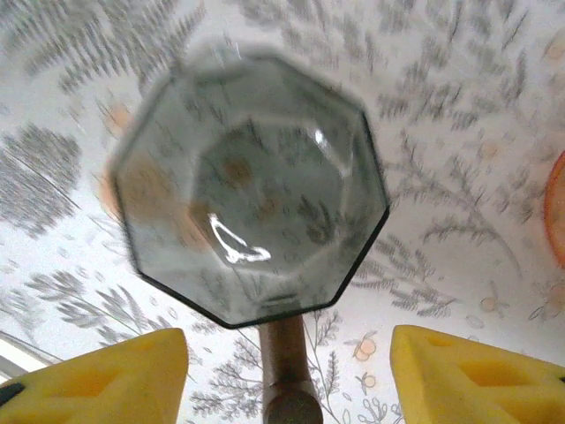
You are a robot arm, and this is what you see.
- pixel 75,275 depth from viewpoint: 7.8 in
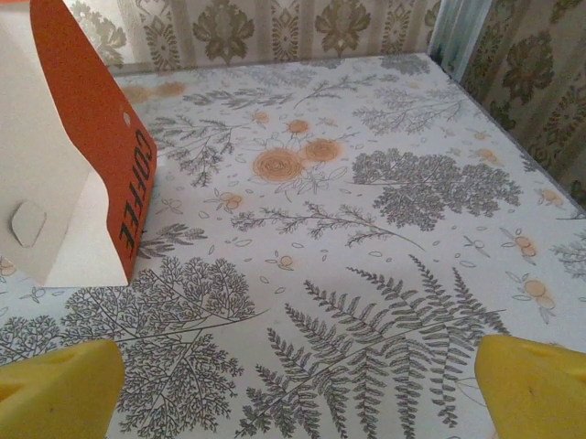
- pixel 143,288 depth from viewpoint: 8.5 in
